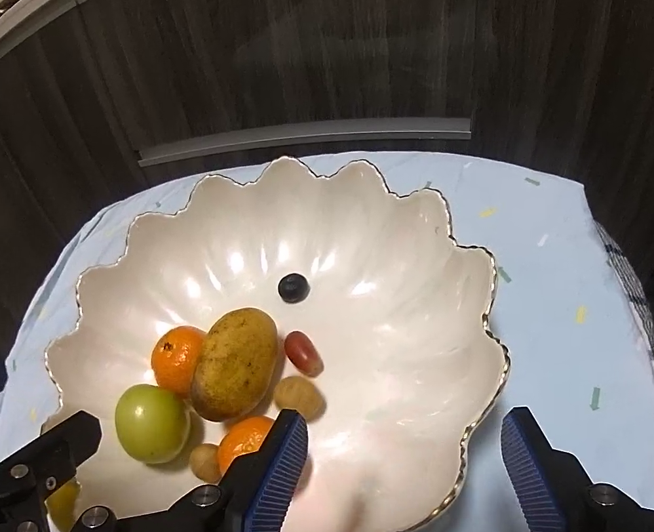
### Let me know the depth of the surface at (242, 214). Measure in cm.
31.0 centimeters.

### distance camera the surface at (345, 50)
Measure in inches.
19.6 inches.

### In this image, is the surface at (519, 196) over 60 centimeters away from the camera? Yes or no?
No.

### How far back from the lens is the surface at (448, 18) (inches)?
17.1 inches.

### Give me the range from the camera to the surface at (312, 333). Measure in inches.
10.6 inches.

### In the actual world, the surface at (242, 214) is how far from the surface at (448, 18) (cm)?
37.2 centimeters.

